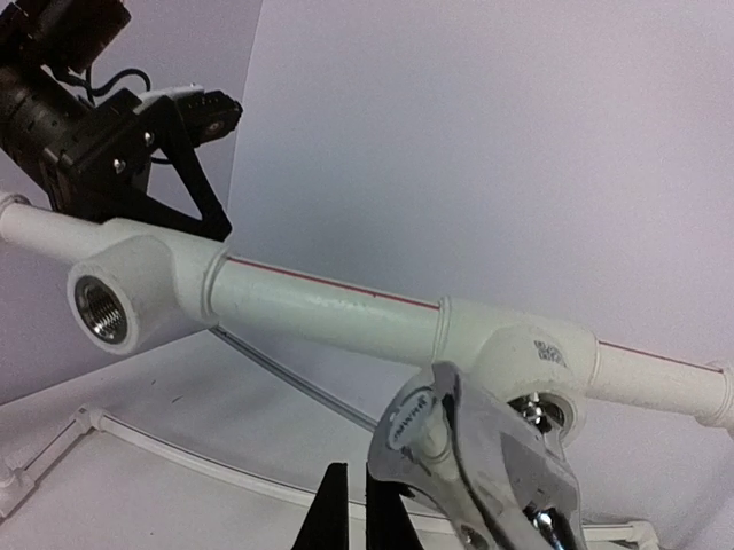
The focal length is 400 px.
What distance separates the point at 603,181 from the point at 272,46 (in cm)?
60.1

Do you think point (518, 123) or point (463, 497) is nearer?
point (463, 497)

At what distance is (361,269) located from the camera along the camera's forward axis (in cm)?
62.4

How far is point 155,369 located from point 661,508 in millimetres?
888

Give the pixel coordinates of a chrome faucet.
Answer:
[487, 464]

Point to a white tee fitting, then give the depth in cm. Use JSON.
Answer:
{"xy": [539, 355], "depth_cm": 11.4}

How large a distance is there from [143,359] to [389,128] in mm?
593

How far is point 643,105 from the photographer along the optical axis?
1.192 feet

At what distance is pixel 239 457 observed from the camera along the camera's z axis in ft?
1.667

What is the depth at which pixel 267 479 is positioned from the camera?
46.9 centimetres

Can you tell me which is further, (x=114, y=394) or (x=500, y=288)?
(x=114, y=394)

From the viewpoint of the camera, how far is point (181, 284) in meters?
0.138

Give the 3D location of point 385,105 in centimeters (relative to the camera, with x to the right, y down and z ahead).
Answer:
(4.0, -25.1, 54.9)

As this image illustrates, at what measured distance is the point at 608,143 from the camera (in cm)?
39.9

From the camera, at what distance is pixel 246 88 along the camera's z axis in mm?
690

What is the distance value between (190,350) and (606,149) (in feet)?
2.543

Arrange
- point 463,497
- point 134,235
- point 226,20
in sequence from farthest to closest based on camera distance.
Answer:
point 226,20, point 134,235, point 463,497

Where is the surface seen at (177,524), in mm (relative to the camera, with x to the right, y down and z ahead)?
(-218, 299, 376)

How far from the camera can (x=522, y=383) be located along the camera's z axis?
107mm
